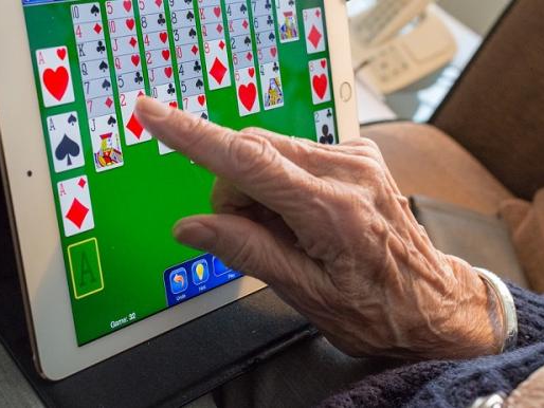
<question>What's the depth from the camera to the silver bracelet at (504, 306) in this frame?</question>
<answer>Roughly 626 millimetres from the viewpoint.</answer>
